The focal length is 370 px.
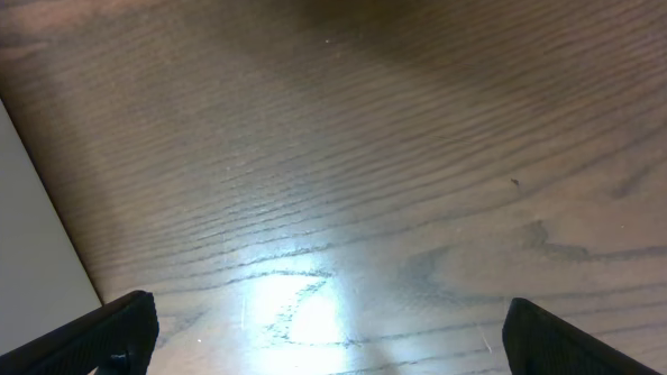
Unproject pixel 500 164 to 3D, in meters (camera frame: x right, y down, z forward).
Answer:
(0.095, -0.013, 0.211)

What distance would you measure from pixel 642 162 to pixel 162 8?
282 mm

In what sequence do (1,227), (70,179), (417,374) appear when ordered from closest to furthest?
(1,227), (70,179), (417,374)

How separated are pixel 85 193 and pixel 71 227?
0.083ft

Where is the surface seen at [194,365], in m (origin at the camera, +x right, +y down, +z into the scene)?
(-0.094, 0.121, 0.241)

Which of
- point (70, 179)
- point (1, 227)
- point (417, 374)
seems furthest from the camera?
point (417, 374)

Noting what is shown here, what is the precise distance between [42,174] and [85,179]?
28 millimetres

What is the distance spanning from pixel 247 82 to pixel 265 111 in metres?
0.019

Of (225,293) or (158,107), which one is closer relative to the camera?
(158,107)

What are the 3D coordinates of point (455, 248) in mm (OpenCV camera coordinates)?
(74, 37, 221)

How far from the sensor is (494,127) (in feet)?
0.677

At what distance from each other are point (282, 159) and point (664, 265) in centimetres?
23.7

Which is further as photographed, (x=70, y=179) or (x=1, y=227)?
(x=70, y=179)

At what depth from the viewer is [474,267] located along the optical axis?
0.223 metres

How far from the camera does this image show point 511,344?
0.092m

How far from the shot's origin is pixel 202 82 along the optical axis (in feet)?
0.670

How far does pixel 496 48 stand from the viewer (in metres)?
0.198

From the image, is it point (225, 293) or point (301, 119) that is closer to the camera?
point (301, 119)

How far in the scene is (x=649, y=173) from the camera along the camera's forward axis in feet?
0.689

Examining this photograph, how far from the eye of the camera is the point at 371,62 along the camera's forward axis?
0.658 ft

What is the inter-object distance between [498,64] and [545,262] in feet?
0.396

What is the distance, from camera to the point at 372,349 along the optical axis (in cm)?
23.6

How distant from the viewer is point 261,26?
0.648ft
